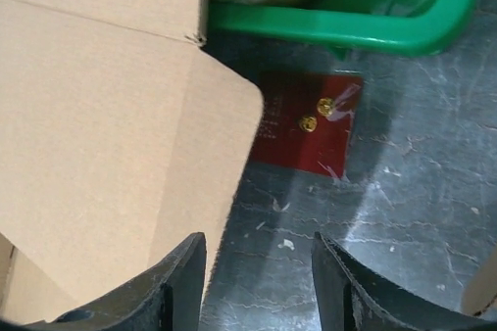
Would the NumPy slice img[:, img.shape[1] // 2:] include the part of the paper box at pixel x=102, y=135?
No.
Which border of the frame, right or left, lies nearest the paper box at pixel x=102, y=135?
Left.
